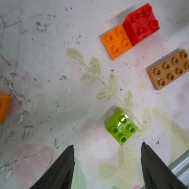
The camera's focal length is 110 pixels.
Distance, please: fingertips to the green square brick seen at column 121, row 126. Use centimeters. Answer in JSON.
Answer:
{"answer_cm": 4.6}
